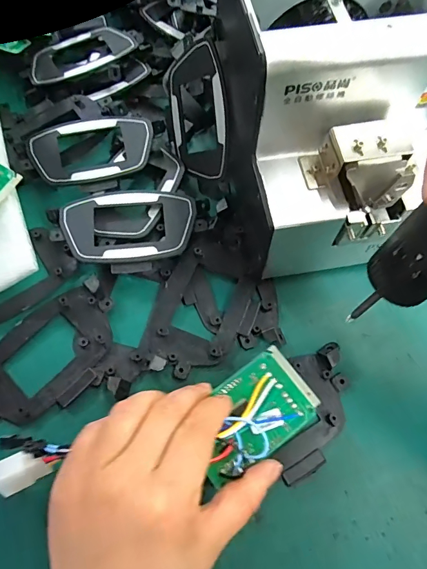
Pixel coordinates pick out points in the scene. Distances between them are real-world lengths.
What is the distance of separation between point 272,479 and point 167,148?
0.888 ft

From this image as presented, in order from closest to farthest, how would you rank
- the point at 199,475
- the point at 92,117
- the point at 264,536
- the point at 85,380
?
the point at 199,475
the point at 264,536
the point at 85,380
the point at 92,117

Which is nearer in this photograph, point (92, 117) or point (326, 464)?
point (326, 464)

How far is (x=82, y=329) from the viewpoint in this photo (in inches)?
11.30

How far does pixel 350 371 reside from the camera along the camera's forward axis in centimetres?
28.0

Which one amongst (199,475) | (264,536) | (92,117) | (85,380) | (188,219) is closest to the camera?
(199,475)

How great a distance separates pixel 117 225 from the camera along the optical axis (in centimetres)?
31.4

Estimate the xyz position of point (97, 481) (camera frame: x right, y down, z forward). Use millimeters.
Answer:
(-55, 93, 187)

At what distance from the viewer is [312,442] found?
260mm

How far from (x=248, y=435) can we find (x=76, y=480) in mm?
99

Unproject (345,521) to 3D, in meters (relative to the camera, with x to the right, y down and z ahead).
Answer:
(0.082, 0.147, 0.245)

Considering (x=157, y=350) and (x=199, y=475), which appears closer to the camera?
(x=199, y=475)

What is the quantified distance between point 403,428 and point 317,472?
6.8cm

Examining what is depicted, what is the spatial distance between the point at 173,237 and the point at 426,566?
0.872 ft

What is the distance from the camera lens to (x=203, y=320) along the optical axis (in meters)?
0.292

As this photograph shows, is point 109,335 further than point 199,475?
Yes

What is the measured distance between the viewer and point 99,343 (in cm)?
28.3

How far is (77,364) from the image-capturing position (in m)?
0.279

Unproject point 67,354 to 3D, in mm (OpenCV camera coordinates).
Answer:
(-104, 50, 282)

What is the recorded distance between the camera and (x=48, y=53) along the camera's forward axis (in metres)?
0.388

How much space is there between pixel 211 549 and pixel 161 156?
0.946 ft

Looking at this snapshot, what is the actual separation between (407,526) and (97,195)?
31.5 cm

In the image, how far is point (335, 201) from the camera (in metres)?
0.241
